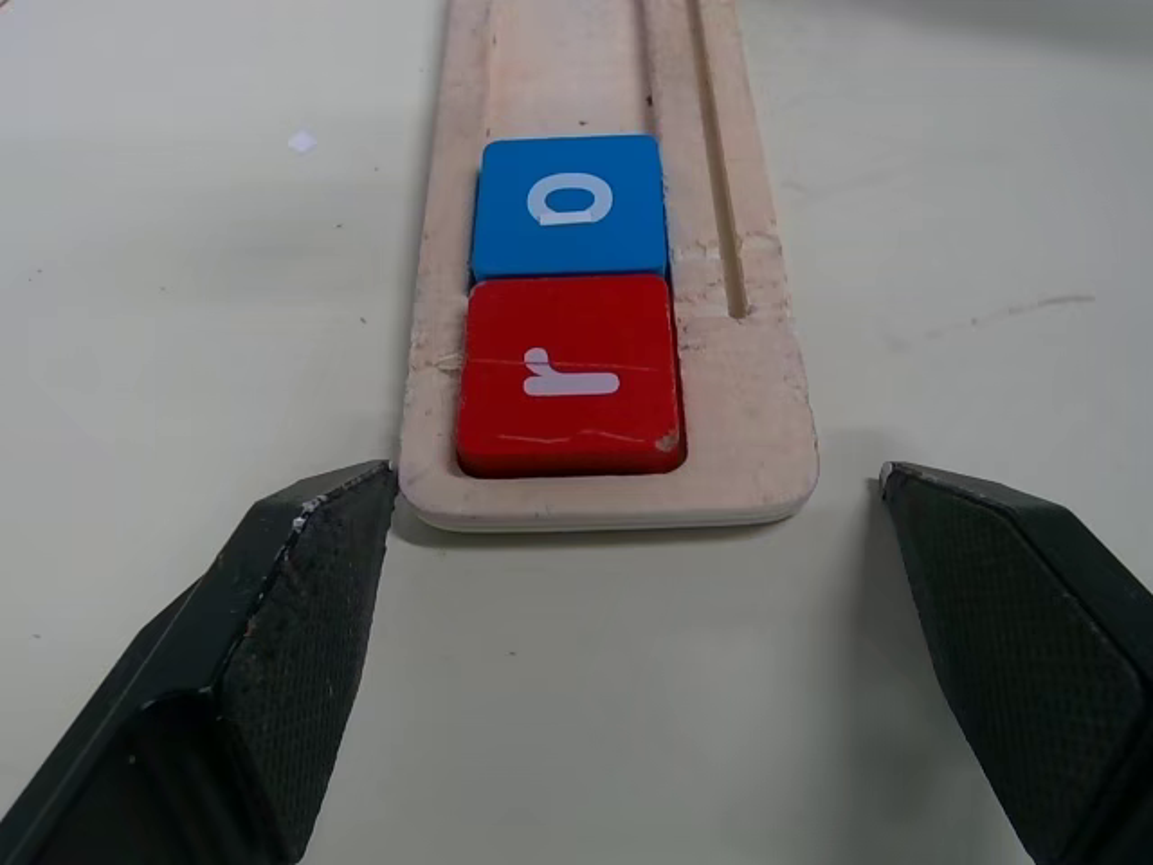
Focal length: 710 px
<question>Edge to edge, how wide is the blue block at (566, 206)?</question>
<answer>2.9 cm</answer>
